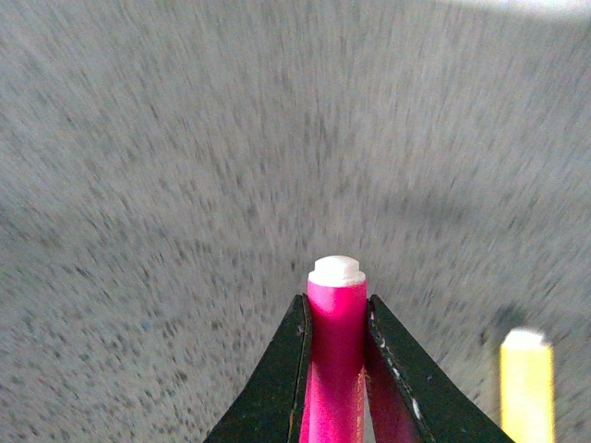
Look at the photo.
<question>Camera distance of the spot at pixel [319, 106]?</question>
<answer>~200 millimeters.</answer>
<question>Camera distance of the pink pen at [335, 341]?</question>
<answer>~86 millimeters.</answer>
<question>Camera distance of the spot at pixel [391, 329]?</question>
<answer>~83 millimeters.</answer>
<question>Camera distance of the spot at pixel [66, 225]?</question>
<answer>~182 millimeters.</answer>
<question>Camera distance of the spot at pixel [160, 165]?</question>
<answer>~190 millimeters.</answer>
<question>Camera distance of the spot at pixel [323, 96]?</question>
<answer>~202 millimeters.</answer>
